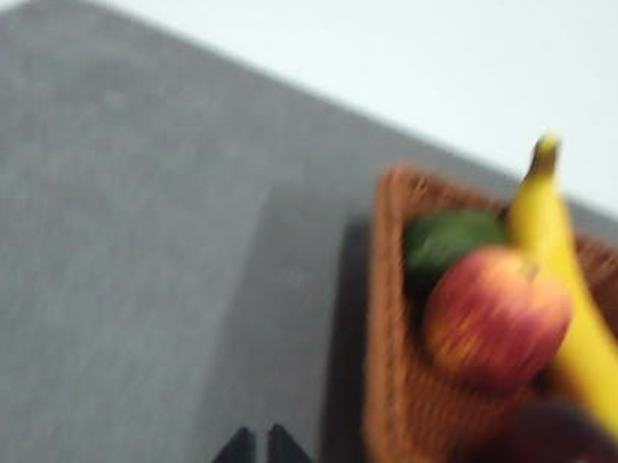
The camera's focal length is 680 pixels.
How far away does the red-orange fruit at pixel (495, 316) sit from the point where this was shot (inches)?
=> 13.5 in
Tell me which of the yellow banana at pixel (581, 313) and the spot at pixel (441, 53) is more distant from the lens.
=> the spot at pixel (441, 53)
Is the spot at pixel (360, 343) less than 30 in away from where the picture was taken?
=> yep
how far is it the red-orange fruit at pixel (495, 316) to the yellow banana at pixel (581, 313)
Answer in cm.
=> 8.4 cm
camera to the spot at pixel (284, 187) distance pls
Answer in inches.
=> 20.6 in
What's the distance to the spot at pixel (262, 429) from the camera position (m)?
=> 0.300 m
